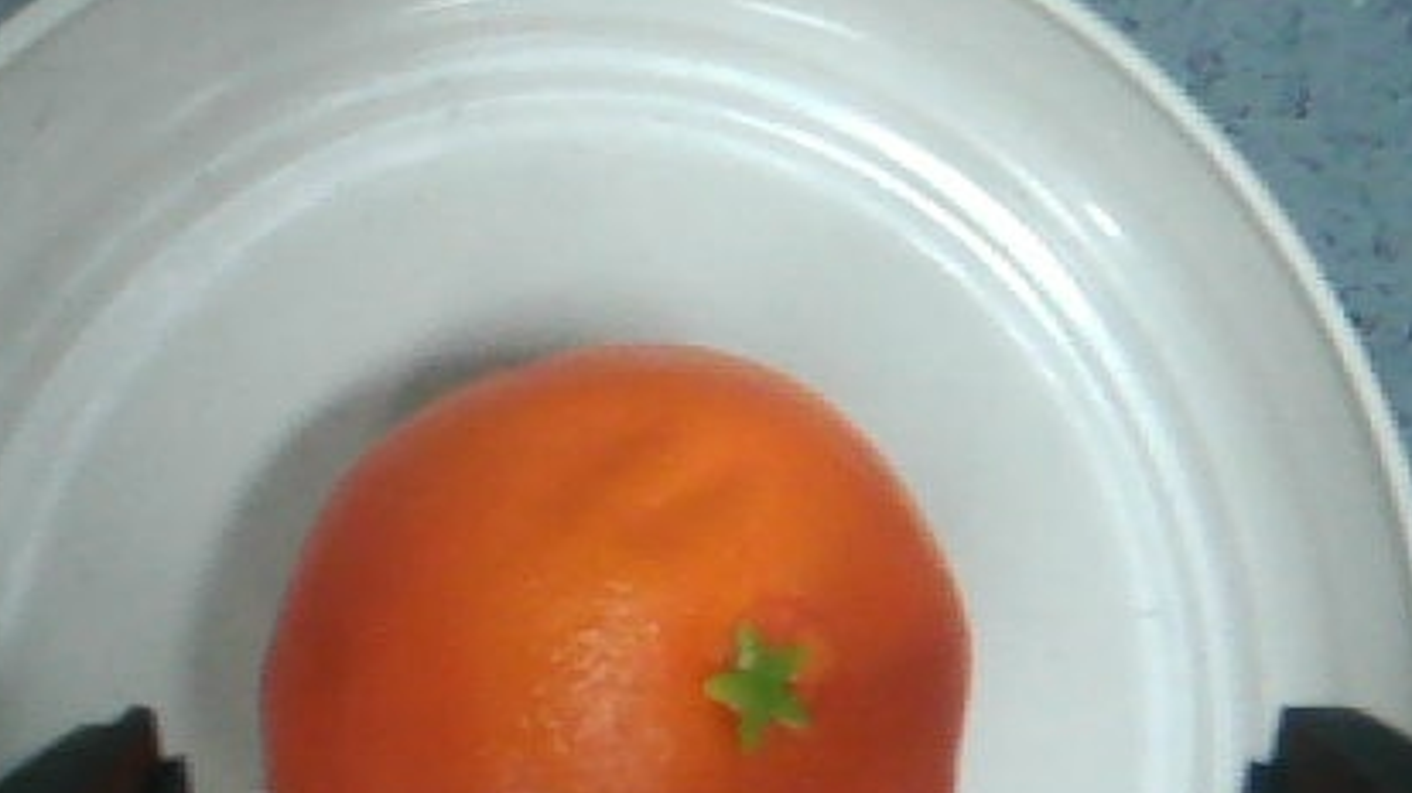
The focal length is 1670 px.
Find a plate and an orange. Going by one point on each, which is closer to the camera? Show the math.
Plate: at (415, 117), depth: about 19.8 cm
Orange: at (620, 654), depth: about 14.3 cm
Compare the depths: 14.3 < 19.8
Closer: orange
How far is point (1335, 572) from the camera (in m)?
0.217
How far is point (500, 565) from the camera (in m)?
0.144
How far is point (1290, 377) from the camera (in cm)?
21.6
